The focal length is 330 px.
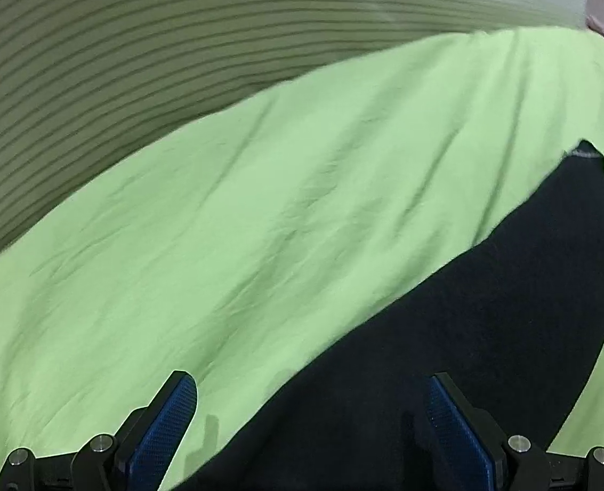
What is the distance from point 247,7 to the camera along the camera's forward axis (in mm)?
176

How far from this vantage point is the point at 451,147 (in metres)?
0.21

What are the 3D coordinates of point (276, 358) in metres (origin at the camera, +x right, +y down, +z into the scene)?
(-0.012, 0.050, 0.141)

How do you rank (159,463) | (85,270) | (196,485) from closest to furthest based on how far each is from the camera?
(159,463) < (196,485) < (85,270)

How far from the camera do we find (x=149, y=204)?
0.17 meters

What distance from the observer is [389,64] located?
247mm

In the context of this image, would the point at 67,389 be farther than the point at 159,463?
Yes

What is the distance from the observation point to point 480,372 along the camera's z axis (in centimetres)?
13.4

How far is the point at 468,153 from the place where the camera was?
20.5cm

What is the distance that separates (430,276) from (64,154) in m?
0.25

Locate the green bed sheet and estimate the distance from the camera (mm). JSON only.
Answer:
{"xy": [263, 226], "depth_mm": 176}

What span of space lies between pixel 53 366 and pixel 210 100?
201 mm

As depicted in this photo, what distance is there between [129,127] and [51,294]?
0.12 metres

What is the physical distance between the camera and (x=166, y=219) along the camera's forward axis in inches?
6.66

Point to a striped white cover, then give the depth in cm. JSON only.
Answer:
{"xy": [156, 34], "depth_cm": 16.6}

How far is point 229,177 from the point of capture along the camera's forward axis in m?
0.19

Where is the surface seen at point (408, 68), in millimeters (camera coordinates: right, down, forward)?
(90, -157, 247)

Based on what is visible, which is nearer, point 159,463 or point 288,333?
point 159,463

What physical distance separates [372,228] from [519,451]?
13.6 centimetres
